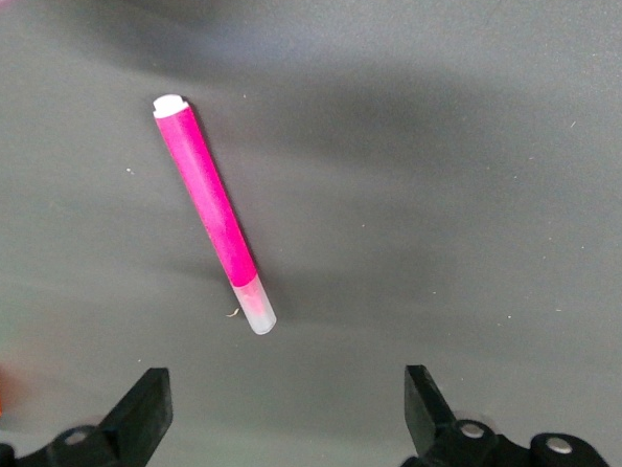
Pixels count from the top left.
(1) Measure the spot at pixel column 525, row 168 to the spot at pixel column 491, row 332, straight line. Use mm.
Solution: 106 mm
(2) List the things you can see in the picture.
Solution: A pink marker, two black gripper fingers and a grey surface are in view, with a bit of something orange-red at the left edge.
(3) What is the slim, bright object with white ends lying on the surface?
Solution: A pink marker
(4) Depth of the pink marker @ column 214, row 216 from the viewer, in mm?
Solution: 192 mm
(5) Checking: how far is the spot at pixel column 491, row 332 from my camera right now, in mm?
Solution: 244 mm
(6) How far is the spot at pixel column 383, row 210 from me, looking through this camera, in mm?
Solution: 204 mm
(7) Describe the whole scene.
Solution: A bright pink marker with white ends lies at a slant on a smooth grey surface dotted with small pale specks. Two black gripper fingers with metal screws reach in from the bottom corners. Soft shadows fall across the surface, and a blurry orange-red patch shows at the left edge.
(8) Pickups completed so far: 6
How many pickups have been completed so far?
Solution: 6 pickups
